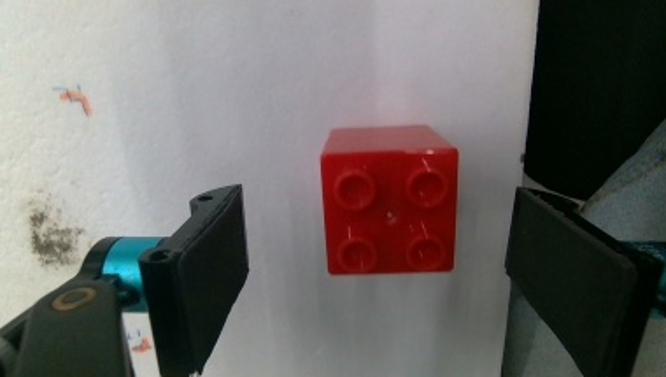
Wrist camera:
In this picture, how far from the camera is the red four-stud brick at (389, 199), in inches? Roughly 3.8 inches.
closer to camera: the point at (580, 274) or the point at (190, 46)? The point at (580, 274).
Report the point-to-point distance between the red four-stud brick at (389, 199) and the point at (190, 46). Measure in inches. Roughly 3.2 inches.
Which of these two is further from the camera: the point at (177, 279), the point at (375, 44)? The point at (375, 44).
